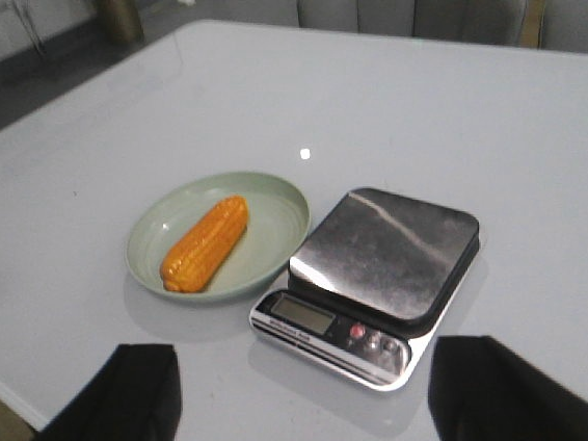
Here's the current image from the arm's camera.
which one is shorter in length in real life, the scale at (359, 301) or the corn?
A: the corn B: the scale
A
Which side is the corn on compared to the scale at (359, 301) in the image, right or left?
A: left B: right
A
Up or down in the image: which way must the plate at (278, 224) move to reach the scale at (359, 301)?
A: down B: up
A
